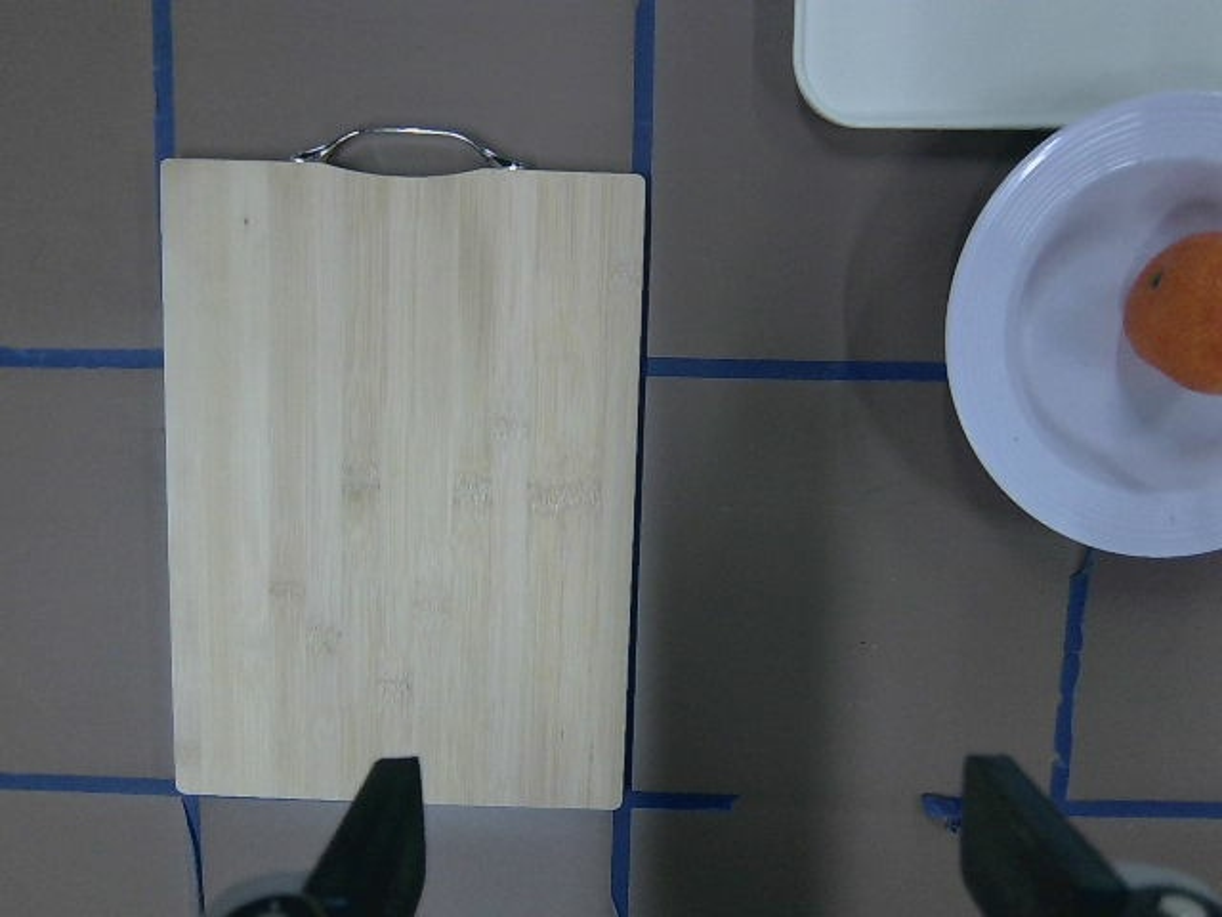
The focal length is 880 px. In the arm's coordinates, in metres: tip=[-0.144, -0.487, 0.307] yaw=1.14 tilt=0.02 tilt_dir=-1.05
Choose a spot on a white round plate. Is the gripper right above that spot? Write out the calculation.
White round plate: at (1093, 440)
Spot straight below the gripper: (646, 502)
Error right in the picture ≈ 0.229 m
Error up in the picture ≈ 0.031 m
Picture right, in the arm's axes = (cos(yaw), sin(yaw)) = (cos(1.14), sin(1.14)) = (0.418, 0.909)
Picture up, in the arm's axes = (-sin(yaw), cos(yaw)) = (-0.909, 0.418)
Move = error right * picture right + error up * picture up = 0.229 * (0.418, 0.909) + 0.031 * (-0.909, 0.418) = (0.068, 0.221) m
New position = tip + move = (-0.144, -0.487) + (0.068, 0.221) = (-0.076, -0.266) m
Length of the move = sqrt(0.068^2 + 0.221^2) = 0.231 m
Lined up (within 0.02 m)? 0.231 >= 0.02, so no
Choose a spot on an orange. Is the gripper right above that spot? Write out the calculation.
Orange: at (1173, 306)
Spot straight below the gripper: (646, 502)
Error right in the picture ≈ 0.243 m
Error up in the picture ≈ 0.095 m
Picture right, in the arm's axes = (cos(yaw), sin(yaw)) = (cos(1.14), sin(1.14)) = (0.418, 0.909)
Picture up, in the arm's axes = (-sin(yaw), cos(yaw)) = (-0.909, 0.418)
Move = error right * picture right + error up * picture up = 0.243 * (0.418, 0.909) + 0.095 * (-0.909, 0.418) = (0.015, 0.261) m
New position = tip + move = (-0.144, -0.487) + (0.015, 0.261) = (-0.129, -0.226) m
Length of the move = sqrt(0.015^2 + 0.261^2) = 0.261 m
Lined up (within 0.02 m)? 0.261 >= 0.02, so no
